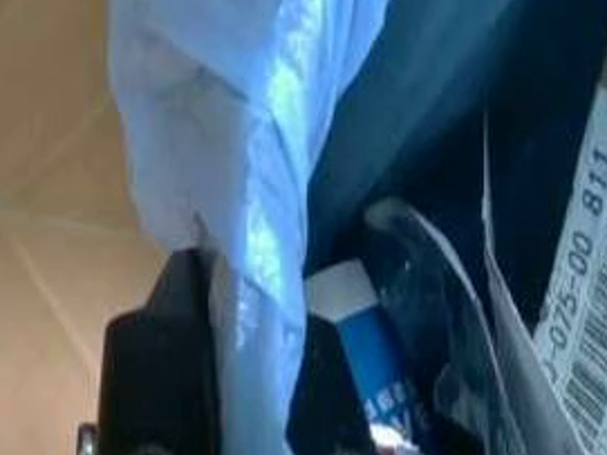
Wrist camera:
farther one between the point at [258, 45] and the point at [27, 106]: the point at [27, 106]
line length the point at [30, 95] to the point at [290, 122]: 76.6 cm
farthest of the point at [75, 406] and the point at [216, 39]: the point at [75, 406]
